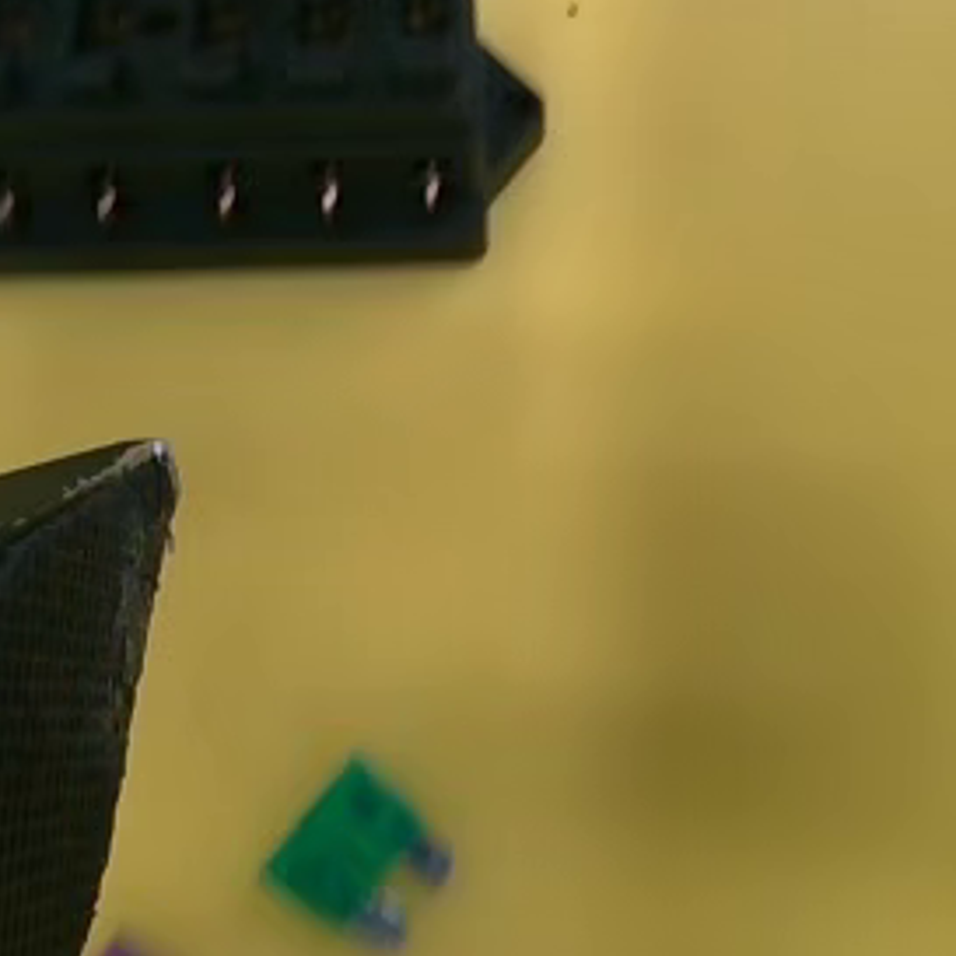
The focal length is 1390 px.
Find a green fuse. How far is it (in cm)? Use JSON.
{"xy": [337, 863], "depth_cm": 15.7}
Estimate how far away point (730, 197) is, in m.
0.219
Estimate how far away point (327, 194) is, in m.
0.198
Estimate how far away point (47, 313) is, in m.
0.210
